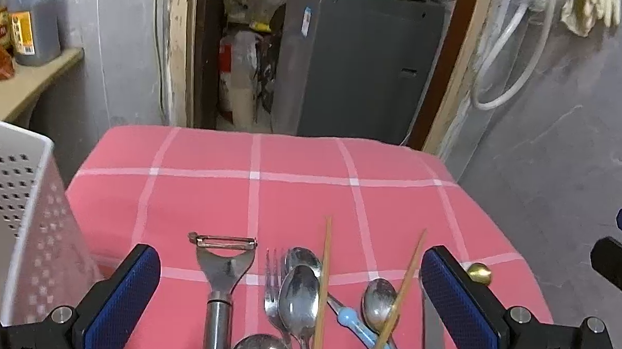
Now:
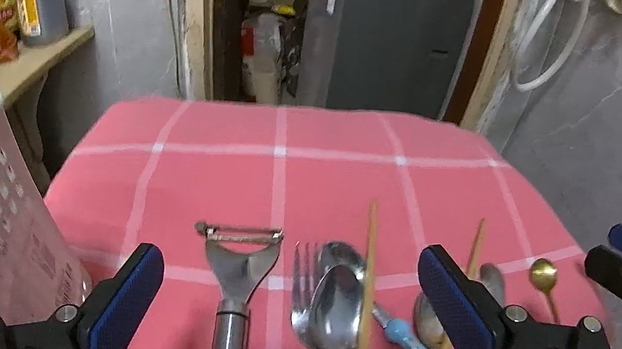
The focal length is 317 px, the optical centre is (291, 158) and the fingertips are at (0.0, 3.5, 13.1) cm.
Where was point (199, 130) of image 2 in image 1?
[187, 156]
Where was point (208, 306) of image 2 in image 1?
[199, 297]
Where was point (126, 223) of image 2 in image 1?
[131, 234]
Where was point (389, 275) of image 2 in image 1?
[341, 274]
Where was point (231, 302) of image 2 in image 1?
[218, 293]
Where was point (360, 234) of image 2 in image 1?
[318, 242]
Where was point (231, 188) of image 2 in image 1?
[215, 206]
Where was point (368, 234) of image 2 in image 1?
[325, 242]
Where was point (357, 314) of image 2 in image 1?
[316, 303]
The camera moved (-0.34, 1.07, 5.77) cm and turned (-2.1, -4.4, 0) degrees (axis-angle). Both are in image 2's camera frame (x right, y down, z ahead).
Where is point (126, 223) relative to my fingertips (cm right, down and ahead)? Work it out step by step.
In image 1: (131, 234)
Lens distortion: too large to triangulate
Estimated depth ≈ 19.9 cm
Right of the camera ≈ -11.6 cm
Down from the camera ≈ 4.6 cm
From the fingertips = (right, down, depth) − fingertips = (-11.6, 4.6, 19.9) − (0.0, 3.5, 13.1) = (-11.6, 1.1, 6.8) cm
Would closing now pinch that exact spot? no
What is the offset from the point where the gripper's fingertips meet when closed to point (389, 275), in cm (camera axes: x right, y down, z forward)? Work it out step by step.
In image 1: (341, 274)
Lens distortion: too large to triangulate
Estimated depth ≈ 18.7 cm
Right of the camera ≈ 6.3 cm
Down from the camera ≈ 7.6 cm
From the fingertips = (right, down, depth) − fingertips = (6.3, 7.6, 18.7) − (0.0, 3.5, 13.1) = (6.3, 4.1, 5.6) cm
Would closing now pinch that exact spot? no
